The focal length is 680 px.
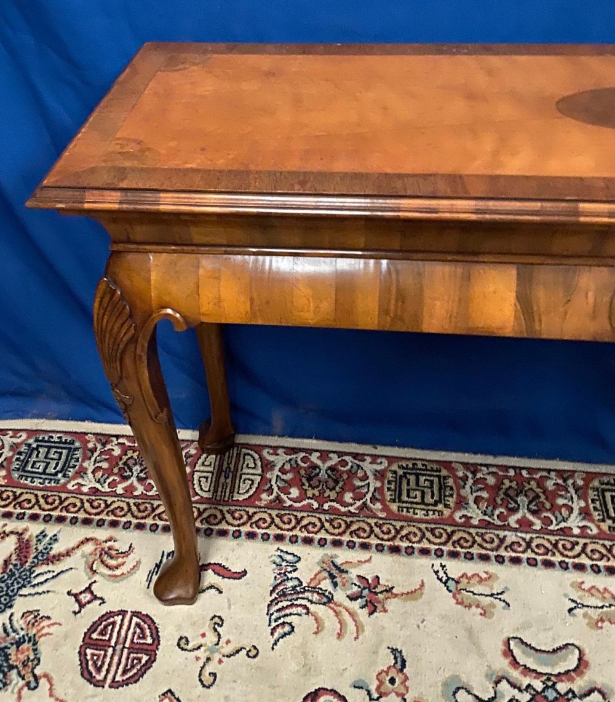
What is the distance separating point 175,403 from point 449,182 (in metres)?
0.89

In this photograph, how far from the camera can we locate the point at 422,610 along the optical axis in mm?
1050

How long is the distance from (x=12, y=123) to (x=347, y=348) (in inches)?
27.5

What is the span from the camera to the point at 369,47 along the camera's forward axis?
0.96 meters

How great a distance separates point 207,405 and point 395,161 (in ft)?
2.71

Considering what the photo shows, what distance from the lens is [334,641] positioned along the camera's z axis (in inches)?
39.8

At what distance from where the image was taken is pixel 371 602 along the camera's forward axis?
106 cm

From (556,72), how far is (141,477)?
3.16ft

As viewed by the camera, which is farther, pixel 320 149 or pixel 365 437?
pixel 365 437

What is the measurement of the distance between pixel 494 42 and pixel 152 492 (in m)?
0.94

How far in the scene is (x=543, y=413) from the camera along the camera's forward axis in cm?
130

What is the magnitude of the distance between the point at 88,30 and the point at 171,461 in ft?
2.20

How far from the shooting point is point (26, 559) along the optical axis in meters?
1.14

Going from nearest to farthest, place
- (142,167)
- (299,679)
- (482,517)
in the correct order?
(142,167)
(299,679)
(482,517)

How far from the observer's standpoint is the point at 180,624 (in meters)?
1.04

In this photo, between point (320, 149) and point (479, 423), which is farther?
point (479, 423)

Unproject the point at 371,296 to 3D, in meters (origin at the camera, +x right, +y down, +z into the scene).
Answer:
(0.07, -0.06, 0.70)

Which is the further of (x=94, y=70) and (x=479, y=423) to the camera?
(x=479, y=423)

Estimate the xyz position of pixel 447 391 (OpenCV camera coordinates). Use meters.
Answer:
(0.27, 0.08, 1.31)

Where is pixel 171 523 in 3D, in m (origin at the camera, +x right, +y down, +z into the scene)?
(-0.20, 0.25, 1.00)

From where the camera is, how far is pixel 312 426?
1.37 meters

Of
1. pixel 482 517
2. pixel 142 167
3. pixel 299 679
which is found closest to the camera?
pixel 142 167

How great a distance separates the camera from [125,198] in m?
0.65
